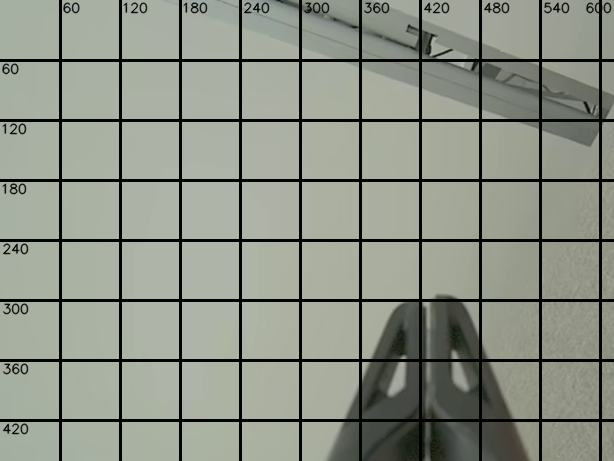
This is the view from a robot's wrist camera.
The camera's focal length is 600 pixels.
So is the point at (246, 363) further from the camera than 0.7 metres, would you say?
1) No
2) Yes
2)
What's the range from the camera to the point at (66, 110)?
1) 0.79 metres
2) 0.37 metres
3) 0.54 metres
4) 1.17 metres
1)
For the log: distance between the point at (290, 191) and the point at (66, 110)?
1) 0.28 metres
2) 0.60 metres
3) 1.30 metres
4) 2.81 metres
1)
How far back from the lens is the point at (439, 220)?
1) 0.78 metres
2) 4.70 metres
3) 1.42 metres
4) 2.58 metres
1)
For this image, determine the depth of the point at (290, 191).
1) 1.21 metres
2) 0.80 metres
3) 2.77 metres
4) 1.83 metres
2)
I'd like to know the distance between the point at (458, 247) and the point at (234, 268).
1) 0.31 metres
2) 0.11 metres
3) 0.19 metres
1)
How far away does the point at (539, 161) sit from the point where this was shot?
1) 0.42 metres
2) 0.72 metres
2)
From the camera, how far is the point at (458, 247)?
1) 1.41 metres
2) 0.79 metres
2)
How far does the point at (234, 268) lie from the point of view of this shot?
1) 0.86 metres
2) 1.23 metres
1)
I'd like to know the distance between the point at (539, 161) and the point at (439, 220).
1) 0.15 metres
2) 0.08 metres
1)
